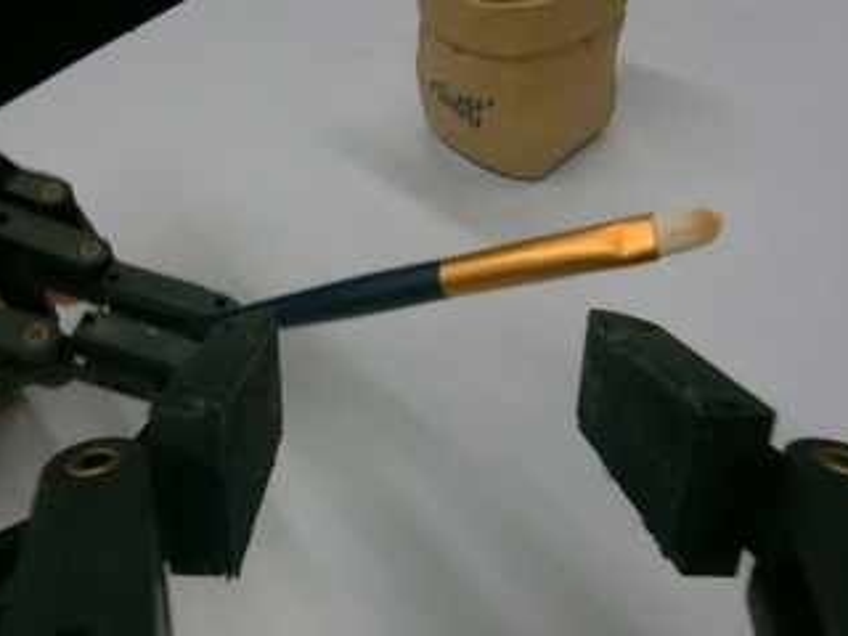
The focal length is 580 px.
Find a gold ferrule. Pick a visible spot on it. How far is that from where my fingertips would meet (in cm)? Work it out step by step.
Where the fingertips would meet: at (428, 350), depth ≈ 11.2 cm
Gold ferrule: at (616, 245), depth ≈ 9.0 cm
Forward = object depth − fingertip depth = 9.0 − 11.2 = -2.2 cm
Right of the fingertips ≈ 2.8 cm
Down from the fingertips ≈ -1.8 cm
Distance = √(forward² + right² + down²) = √((-2.2)² + 2.8² + (-1.8)²) = 4.0 cm
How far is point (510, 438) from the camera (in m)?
0.18
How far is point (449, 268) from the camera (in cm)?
10.3
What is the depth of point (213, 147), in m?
0.31
